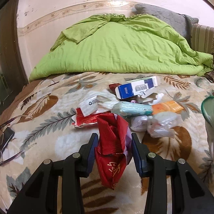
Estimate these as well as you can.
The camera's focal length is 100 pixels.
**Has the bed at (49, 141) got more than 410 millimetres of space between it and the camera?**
no

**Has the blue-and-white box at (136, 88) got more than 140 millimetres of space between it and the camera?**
yes

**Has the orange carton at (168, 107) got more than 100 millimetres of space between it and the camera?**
yes

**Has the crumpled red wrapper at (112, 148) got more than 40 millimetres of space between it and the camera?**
yes

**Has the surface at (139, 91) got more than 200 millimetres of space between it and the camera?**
yes

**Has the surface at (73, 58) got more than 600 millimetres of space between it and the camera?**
no

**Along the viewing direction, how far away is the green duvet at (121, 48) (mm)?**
477 millimetres

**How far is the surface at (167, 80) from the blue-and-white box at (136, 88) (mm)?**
276 millimetres

